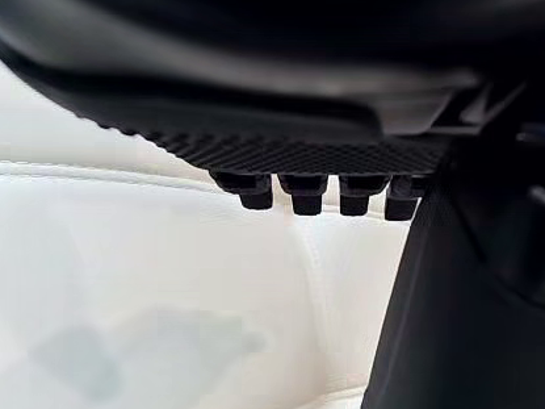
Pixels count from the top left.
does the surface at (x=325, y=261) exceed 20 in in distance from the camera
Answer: no
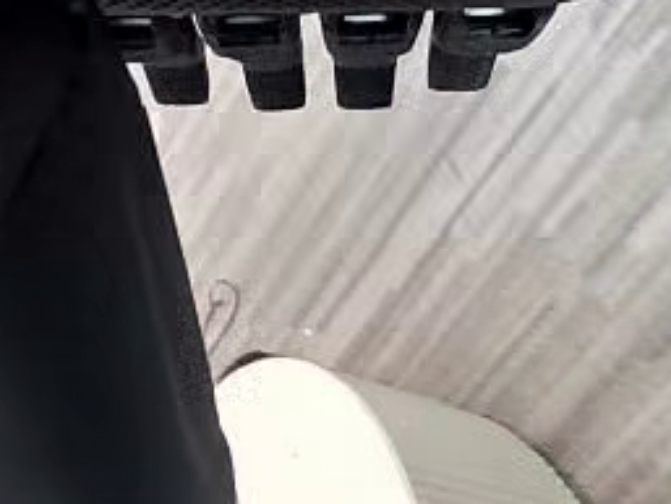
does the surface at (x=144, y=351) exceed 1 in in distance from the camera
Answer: yes
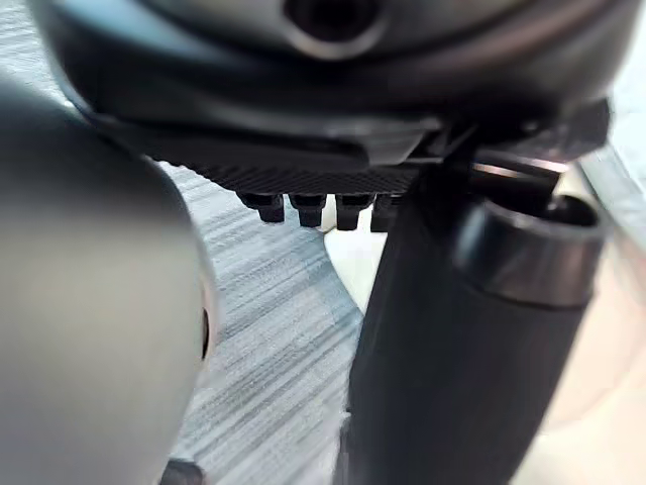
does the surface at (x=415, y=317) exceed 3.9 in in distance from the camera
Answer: no
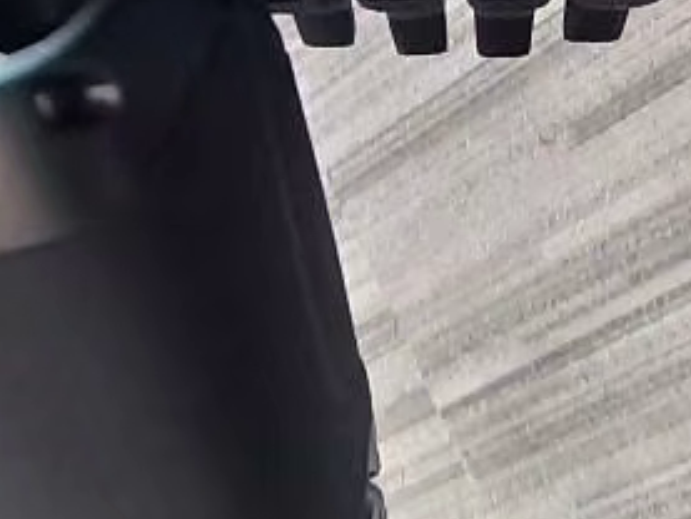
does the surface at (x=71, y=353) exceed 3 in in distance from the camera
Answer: no
